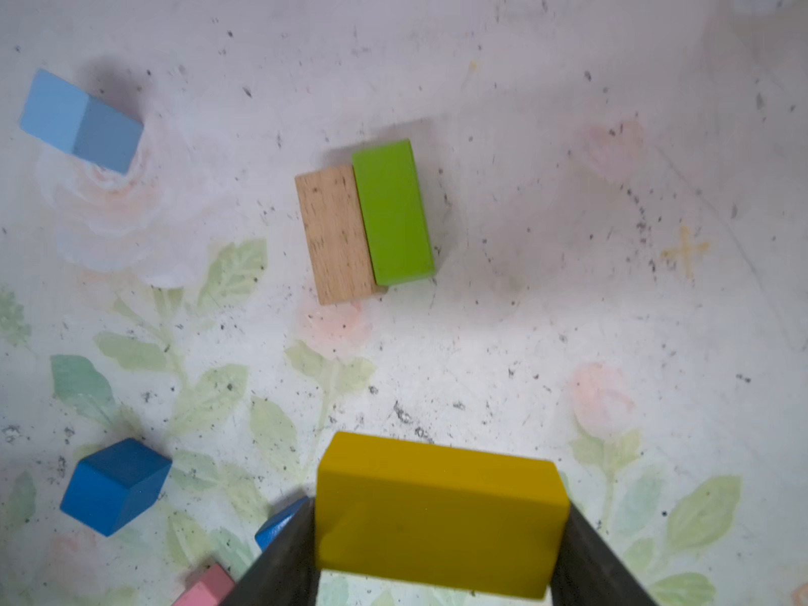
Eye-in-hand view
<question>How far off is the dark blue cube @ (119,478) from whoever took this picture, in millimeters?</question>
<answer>181 millimeters.</answer>
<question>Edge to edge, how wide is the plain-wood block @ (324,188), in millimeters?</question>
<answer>29 millimeters.</answer>
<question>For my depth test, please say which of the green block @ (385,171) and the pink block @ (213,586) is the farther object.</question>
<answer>The pink block.</answer>
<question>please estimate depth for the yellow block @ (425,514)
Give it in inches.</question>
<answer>3.2 inches.</answer>
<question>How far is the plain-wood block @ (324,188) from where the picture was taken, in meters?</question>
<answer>0.163 meters.</answer>
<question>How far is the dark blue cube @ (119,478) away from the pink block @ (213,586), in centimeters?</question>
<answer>8.0 centimeters.</answer>
